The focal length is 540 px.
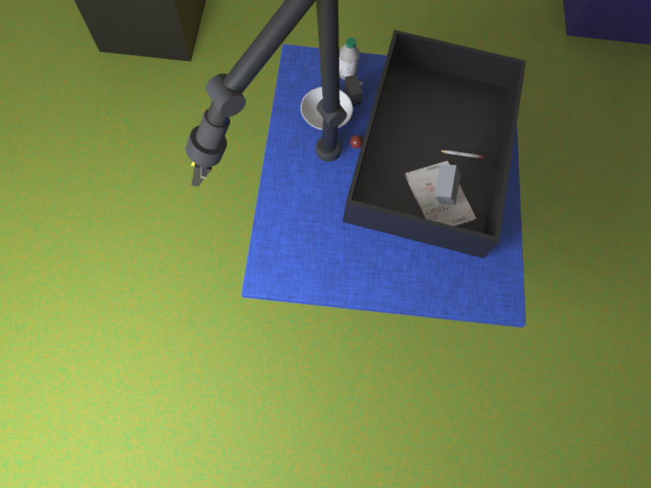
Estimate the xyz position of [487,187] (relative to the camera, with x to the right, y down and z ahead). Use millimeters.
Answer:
(468, -163, 1545)

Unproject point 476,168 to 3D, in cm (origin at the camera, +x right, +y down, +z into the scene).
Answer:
(44.2, -22.0, 156.7)

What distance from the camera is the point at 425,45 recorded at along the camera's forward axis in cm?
161.2

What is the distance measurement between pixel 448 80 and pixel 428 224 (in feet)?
1.894

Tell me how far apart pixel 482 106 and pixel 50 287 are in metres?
1.657

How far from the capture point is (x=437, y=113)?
163.5 centimetres

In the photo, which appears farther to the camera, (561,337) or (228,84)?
(561,337)

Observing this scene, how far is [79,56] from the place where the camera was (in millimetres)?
2402

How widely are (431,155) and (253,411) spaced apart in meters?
1.052

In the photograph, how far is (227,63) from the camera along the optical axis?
2421mm

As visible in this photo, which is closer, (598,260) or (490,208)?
(490,208)

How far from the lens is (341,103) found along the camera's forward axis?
1.619m

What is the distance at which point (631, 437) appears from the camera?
188.4 centimetres

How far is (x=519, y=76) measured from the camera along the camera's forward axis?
1.558 m

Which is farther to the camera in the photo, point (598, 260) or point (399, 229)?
point (598, 260)

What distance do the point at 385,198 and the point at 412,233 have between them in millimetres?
144

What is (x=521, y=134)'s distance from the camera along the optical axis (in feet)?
7.692
